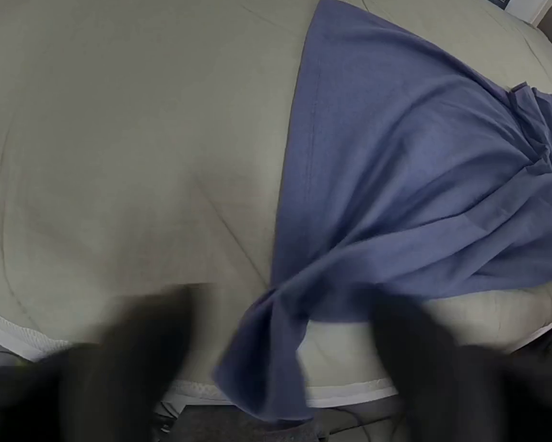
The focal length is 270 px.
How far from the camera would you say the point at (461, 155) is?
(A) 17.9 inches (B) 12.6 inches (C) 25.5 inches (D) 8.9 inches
(D) 8.9 inches

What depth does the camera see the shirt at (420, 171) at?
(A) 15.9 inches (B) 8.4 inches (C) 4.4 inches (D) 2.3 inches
(B) 8.4 inches

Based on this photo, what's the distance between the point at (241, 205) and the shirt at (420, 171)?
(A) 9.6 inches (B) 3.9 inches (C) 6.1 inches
(C) 6.1 inches

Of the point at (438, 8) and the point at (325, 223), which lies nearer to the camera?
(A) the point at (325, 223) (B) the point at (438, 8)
(A) the point at (325, 223)

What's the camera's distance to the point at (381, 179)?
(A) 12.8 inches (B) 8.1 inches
(B) 8.1 inches

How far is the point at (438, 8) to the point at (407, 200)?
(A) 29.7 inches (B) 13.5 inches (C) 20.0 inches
(C) 20.0 inches

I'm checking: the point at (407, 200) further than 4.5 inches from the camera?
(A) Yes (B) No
(A) Yes

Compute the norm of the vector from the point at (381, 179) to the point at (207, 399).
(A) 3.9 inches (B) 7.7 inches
(B) 7.7 inches

